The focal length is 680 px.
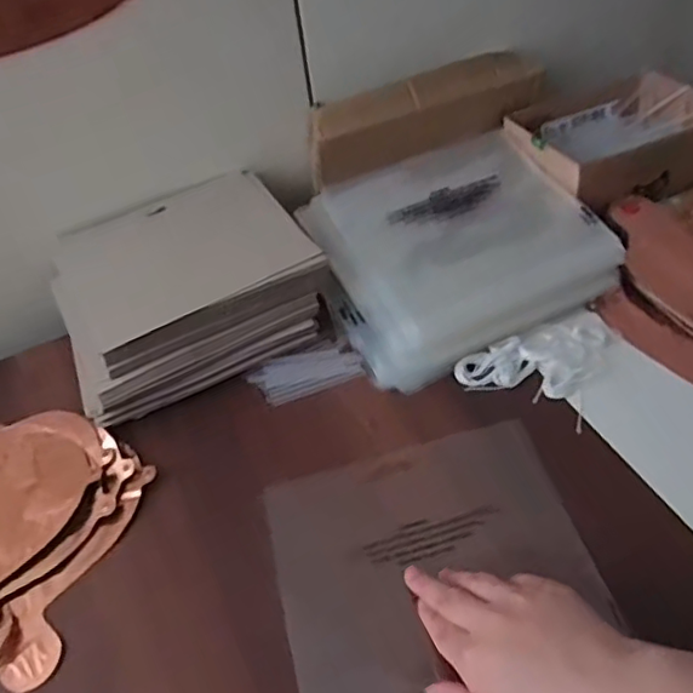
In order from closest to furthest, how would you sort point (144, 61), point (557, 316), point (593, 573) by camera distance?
1. point (593, 573)
2. point (557, 316)
3. point (144, 61)

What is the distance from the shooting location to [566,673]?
331 mm

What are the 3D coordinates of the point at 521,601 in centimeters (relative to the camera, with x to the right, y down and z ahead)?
(9.3, 13.6, 36.1)

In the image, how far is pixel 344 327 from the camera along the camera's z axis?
1.917 ft

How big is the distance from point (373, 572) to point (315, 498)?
71mm

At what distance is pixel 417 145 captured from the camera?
661mm

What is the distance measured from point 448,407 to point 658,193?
322 millimetres

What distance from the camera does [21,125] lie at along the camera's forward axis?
2.107 feet

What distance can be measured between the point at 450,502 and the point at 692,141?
0.419 meters

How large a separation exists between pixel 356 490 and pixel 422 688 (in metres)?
0.140

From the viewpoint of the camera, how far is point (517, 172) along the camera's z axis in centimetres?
64.4

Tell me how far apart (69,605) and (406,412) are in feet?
0.896

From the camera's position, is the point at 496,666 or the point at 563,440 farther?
the point at 563,440

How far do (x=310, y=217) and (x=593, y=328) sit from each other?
274 mm

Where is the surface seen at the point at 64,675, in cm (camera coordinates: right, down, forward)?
(-17.4, 20.4, 41.9)

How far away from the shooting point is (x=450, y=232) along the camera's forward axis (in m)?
0.617

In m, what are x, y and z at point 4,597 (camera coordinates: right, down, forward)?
(-0.230, 0.169, 0.456)

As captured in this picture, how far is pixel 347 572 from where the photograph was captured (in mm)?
448

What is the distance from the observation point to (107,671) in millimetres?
416

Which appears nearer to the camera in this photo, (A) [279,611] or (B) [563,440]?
(A) [279,611]

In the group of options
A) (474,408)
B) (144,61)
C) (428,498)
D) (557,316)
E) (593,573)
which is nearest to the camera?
(593,573)

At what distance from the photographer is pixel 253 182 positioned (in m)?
0.643

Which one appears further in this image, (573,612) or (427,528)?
(427,528)
